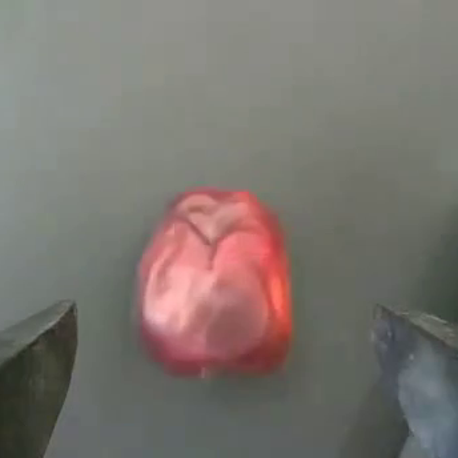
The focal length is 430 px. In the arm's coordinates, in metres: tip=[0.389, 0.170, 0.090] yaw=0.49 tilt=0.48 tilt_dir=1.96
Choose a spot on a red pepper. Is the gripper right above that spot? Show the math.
Red pepper: pixel (213, 281)
Where the gripper would land: (213, 315)
Gap right in the image ≈ 0.000 m
Gap up in the image ≈ 0.010 m
Image right, in the arm's axes = (cos(yaw), sin(yaw)) = (cos(0.49), sin(0.49)) = (0.882, 0.471)
Image up, in the arm's axes = (-sin(yaw), cos(yaw)) = (-0.471, 0.882)
Move = gap right × image right + gap up × image up = 0.000 × (0.882, 0.471) + 0.010 × (-0.471, 0.882) = (-0.005, 0.009) m
New position = tip + move = (0.389, 0.170) + (-0.005, 0.009) = (0.384, 0.179) m
Distance to move = √((-0.005)² + 0.009²) = 0.010 m
Lined up (within 0.02 m)? 0.010 < 0.02, so yes
